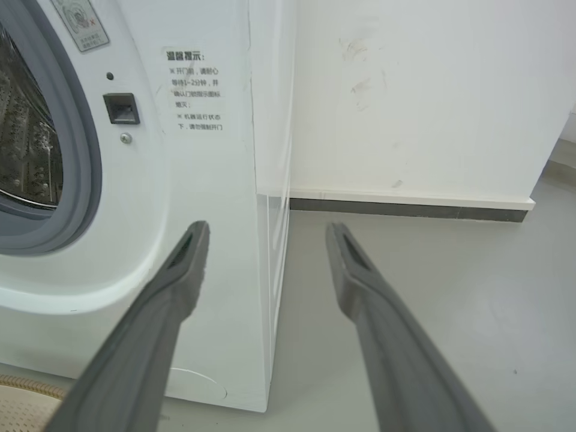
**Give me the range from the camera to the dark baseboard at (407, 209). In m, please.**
That's 0.904 m.

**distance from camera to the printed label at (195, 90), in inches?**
Around 7.0 in.

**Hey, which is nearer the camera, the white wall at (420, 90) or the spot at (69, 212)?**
Should be the spot at (69, 212).

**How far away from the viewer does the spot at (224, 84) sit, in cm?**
Around 17.4 cm.

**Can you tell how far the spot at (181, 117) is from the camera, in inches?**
Estimated at 7.4 in.

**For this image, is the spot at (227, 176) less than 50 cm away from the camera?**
yes

